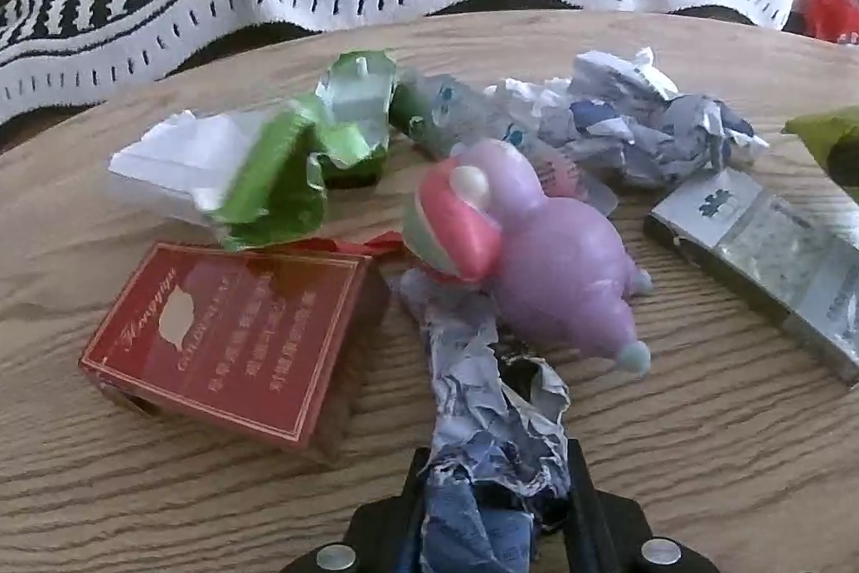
> Is the torn green wrapper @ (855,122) more or less of a hazard to an arm working on the right side of the view than to one on the left?
1. more
2. less
1
> Would a coin placed midway between the torn green wrapper and the purple toy be on the left of the purple toy in the photo?
1. yes
2. no
2
